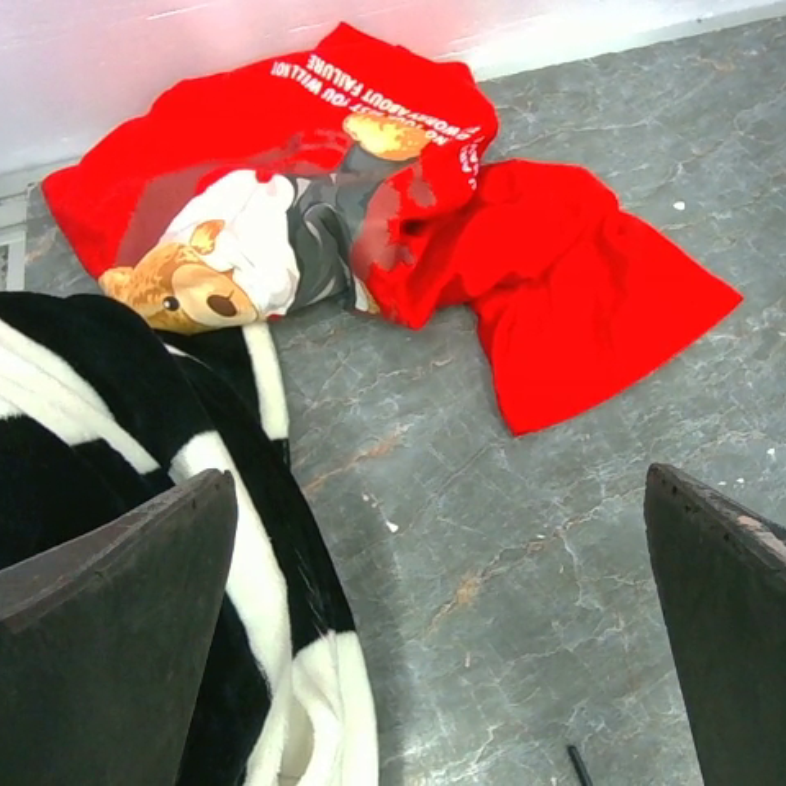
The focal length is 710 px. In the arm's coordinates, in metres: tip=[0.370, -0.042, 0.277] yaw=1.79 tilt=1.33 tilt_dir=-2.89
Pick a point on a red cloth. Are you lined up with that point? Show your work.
Red cloth: at (510, 238)
Spot straight below the gripper: (495, 634)
Gap right in the picture ~ 0.019 m
Gap up in the picture ~ 0.224 m
Picture right, in the arm's axes = (cos(yaw), sin(yaw)) = (cos(1.79), sin(1.79)) = (-0.217, 0.976)
Picture up, in the arm's axes = (-sin(yaw), cos(yaw)) = (-0.976, -0.217)
Move = gap right * picture right + gap up * picture up = 0.019 * (-0.217, 0.976) + 0.224 * (-0.976, -0.217) = (-0.223, -0.030) m
Target = tip + move = (0.370, -0.042) + (-0.223, -0.030) = (0.147, -0.072) m
Length of the move = sqrt((-0.223)**2 + (-0.030)**2) = 0.225 m
Lined up (within 0.02 m)? 0.225 >= 0.02, so no
